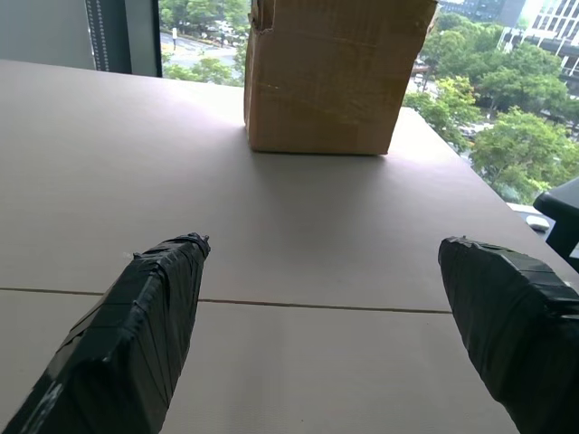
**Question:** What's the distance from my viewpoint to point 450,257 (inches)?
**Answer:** I'd say 3.8 in.

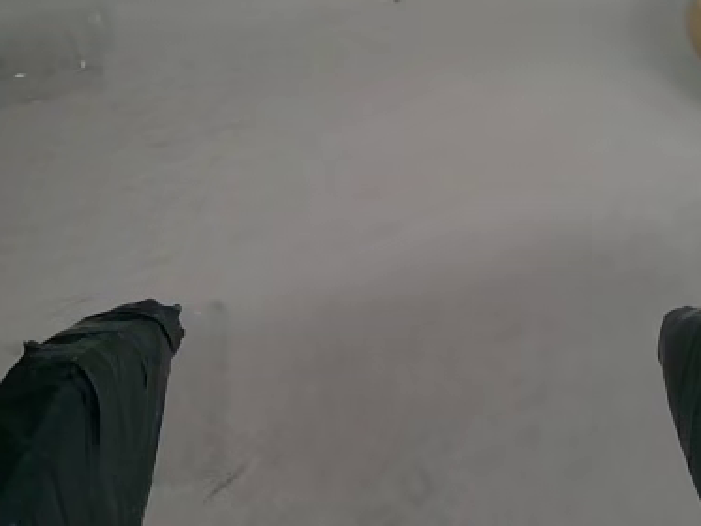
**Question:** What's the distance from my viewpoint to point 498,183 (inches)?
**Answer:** I'd say 8.7 in.

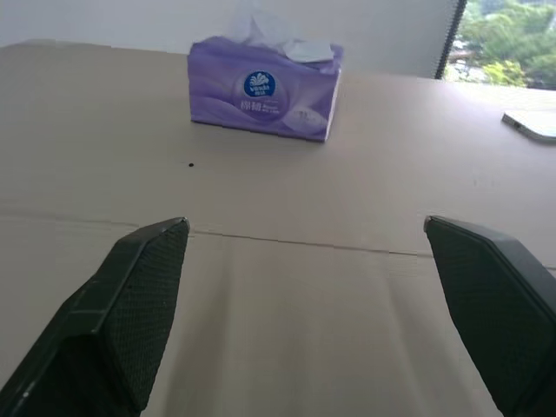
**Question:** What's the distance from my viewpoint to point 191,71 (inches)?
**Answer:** I'd say 10.4 in.

